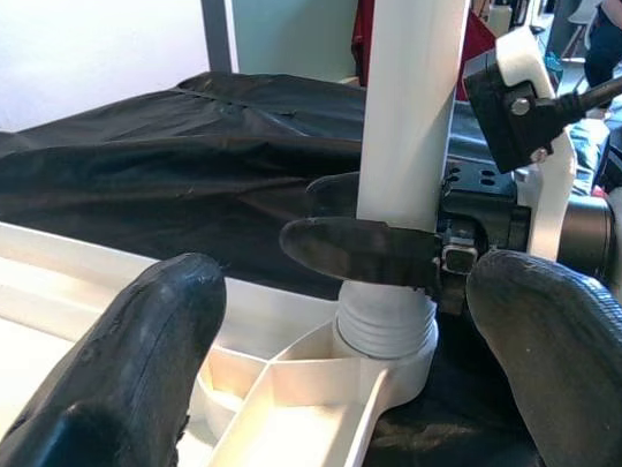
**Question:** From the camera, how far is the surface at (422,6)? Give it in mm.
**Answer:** About 164 mm

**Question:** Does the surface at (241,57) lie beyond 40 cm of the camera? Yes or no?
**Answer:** Yes

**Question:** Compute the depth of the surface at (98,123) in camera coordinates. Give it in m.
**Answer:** About 0.595 m

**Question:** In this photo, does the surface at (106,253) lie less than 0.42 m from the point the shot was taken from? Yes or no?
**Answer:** Yes

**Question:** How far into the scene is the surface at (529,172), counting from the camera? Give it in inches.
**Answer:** About 7.3 in

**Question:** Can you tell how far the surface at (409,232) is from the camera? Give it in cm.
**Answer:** About 19.1 cm

